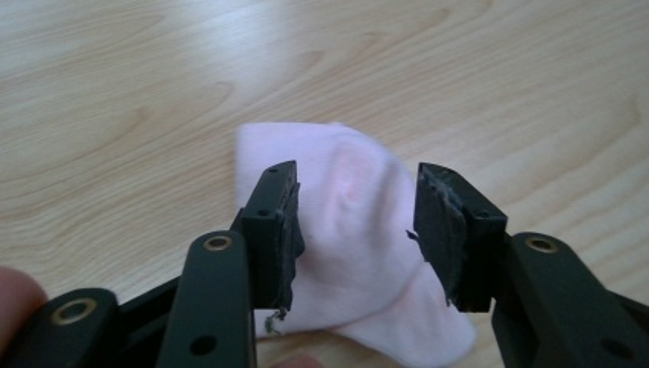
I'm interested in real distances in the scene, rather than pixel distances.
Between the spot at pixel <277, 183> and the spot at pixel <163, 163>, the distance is eighty millimetres.
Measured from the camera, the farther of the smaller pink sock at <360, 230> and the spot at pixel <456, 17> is the spot at pixel <456, 17>.
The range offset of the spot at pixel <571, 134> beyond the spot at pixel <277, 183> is seventy millimetres.
